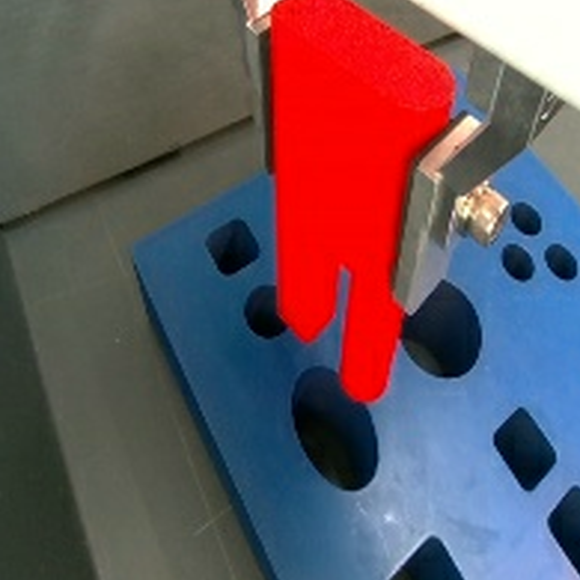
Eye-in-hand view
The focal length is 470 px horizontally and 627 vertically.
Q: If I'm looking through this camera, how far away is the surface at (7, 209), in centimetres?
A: Roughly 28.5 cm
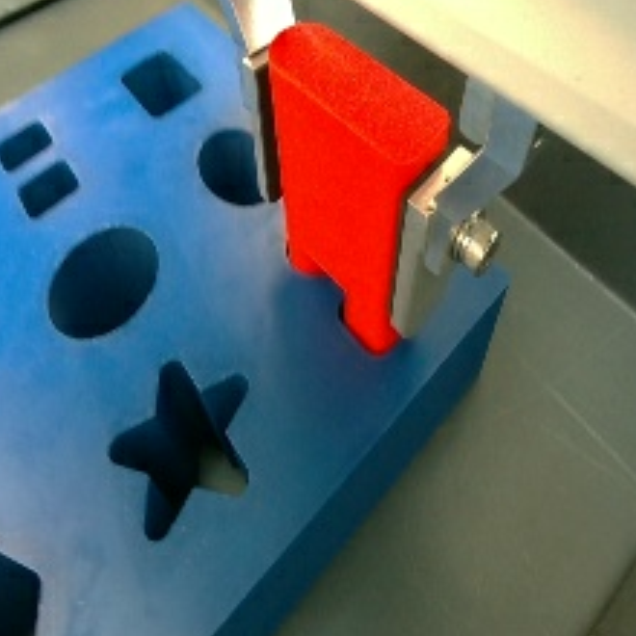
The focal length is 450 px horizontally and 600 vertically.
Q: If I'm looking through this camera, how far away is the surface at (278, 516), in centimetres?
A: Roughly 12.9 cm
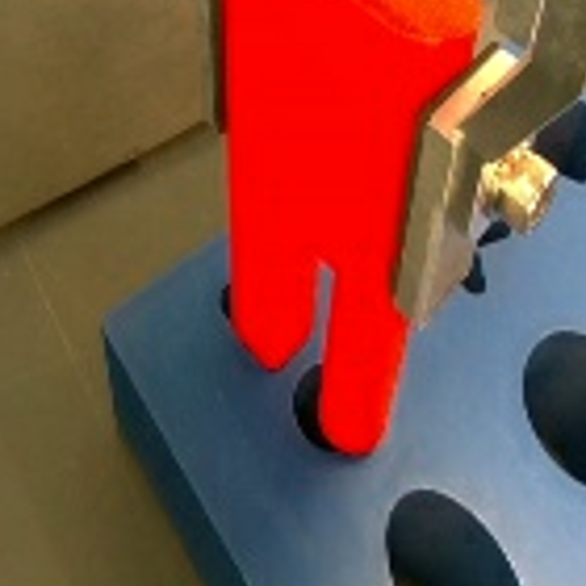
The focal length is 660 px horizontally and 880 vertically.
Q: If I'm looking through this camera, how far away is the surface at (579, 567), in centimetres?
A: Roughly 18.0 cm
